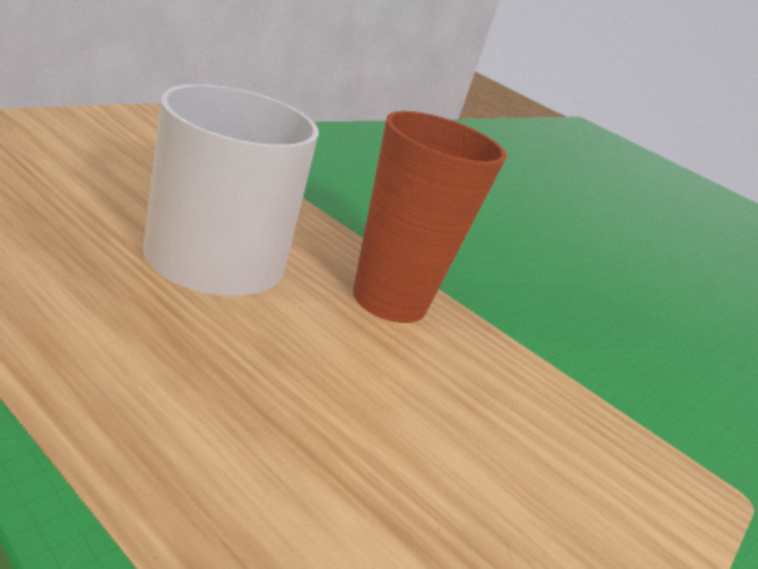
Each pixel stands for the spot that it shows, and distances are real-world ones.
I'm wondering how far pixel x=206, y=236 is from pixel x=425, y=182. 122 millimeters.
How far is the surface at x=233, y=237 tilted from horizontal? 90°.
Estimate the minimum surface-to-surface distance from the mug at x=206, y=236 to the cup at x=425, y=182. 36 millimeters.
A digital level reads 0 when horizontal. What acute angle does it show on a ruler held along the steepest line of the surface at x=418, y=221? 85°.
